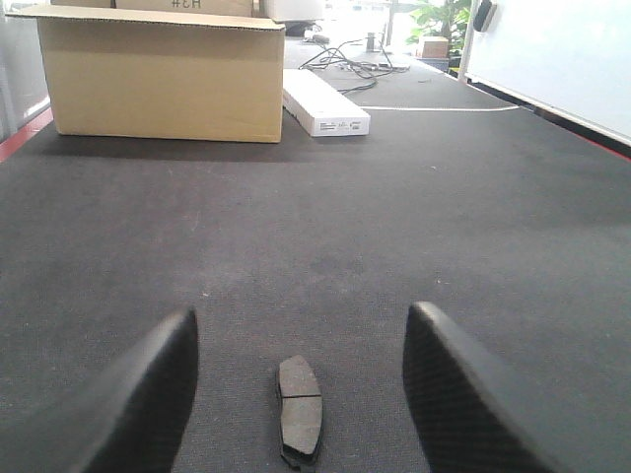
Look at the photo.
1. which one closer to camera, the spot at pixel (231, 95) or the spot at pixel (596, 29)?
the spot at pixel (231, 95)
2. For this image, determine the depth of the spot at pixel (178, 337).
100 mm
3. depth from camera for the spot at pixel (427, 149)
1065 mm
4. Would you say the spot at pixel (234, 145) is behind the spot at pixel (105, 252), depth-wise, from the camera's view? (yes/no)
yes
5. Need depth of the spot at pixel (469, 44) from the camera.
1821 mm
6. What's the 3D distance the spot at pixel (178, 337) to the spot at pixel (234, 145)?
937 mm
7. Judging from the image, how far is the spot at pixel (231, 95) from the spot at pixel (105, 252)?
484 mm
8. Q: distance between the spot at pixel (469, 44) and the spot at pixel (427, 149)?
964 mm
